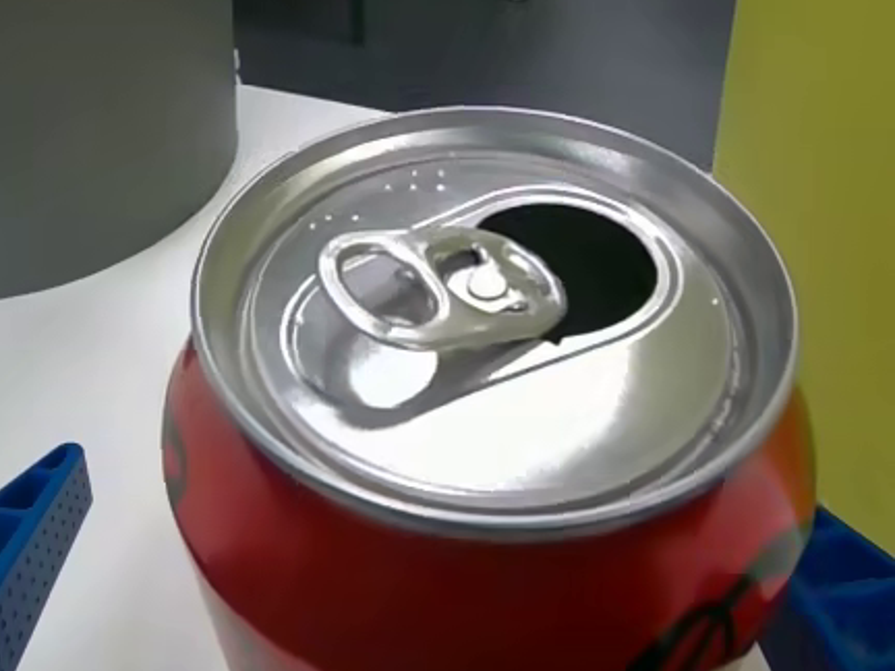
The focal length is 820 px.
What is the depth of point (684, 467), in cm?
6.1
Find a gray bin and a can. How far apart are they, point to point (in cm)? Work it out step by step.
Gray bin: pixel (67, 54), depth ≈ 22.0 cm
Can: pixel (469, 491), depth ≈ 6.0 cm
Difference across the image ≈ 11.4 cm
Depth difference = 22.0 - 6.0 = 16.0 cm
Distance = √(difference across the image² + depth difference²) = √(11.4² + 16.0²) = 19.6 cm
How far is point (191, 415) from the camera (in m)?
0.07
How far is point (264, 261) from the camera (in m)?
0.08
